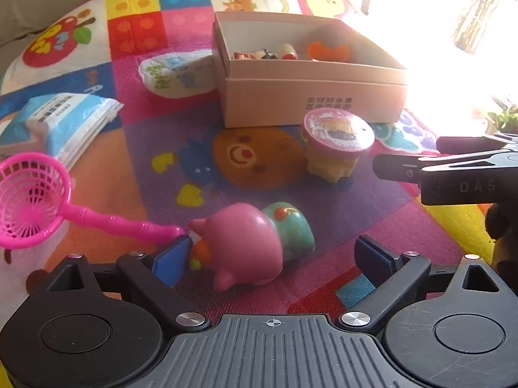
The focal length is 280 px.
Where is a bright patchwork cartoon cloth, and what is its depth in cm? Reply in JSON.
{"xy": [137, 45], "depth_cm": 38.4}
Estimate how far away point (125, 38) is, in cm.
37.6
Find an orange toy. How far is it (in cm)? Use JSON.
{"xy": [318, 50], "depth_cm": 38.4}
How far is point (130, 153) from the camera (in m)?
0.22
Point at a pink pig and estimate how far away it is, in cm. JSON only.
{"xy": [241, 246], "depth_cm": 13.5}
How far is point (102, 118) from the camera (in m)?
0.22
